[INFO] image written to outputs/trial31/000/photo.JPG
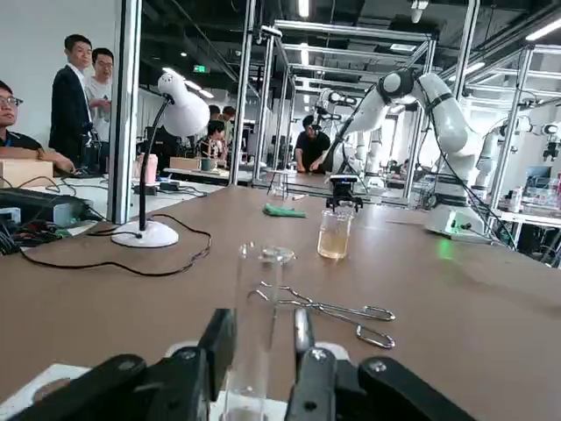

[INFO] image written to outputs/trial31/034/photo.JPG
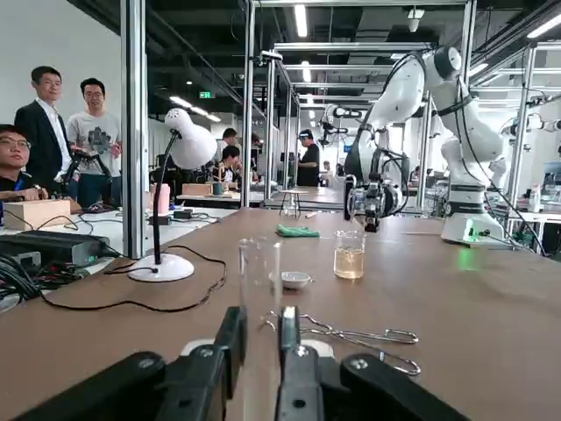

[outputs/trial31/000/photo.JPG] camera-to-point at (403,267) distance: 0.775 m
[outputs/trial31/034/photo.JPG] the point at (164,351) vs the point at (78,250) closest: The point at (164,351)
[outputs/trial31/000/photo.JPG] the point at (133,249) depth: 0.680 m
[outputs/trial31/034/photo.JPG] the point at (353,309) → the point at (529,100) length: 2.775 m
